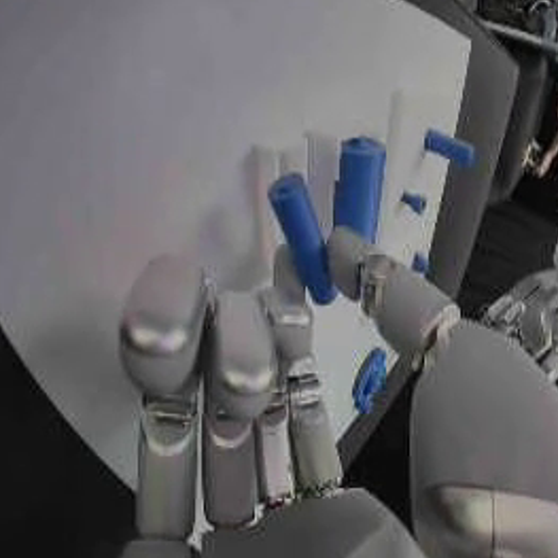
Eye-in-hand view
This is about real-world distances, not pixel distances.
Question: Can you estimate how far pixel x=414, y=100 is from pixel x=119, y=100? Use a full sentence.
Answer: Measured in 3D, the distance from pixel x=119, y=100 to pixel x=414, y=100 is 20.1 centimeters.

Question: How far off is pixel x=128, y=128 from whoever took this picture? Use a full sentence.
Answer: Pixel x=128, y=128 is at a depth of 8.9 centimeters.

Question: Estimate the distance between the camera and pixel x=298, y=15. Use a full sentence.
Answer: Looking through the camera, pixel x=298, y=15 is about 11.1 centimeters away.

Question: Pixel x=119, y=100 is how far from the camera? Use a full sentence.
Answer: The camera's distance to pixel x=119, y=100 comes out to 8.4 centimeters.

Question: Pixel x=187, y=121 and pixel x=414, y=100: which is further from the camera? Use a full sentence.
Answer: Seen from the camera, of pixel x=187, y=121 and pixel x=414, y=100 the further one is pixel x=414, y=100.

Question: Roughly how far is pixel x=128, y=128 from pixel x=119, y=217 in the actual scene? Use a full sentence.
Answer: The estimated distance from pixel x=119, y=217 to pixel x=128, y=128 is 2.5 centimeters.

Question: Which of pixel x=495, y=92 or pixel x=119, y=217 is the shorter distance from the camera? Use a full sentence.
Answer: Of pixel x=495, y=92 and pixel x=119, y=217, the one in front from the camera's view is pixel x=119, y=217.

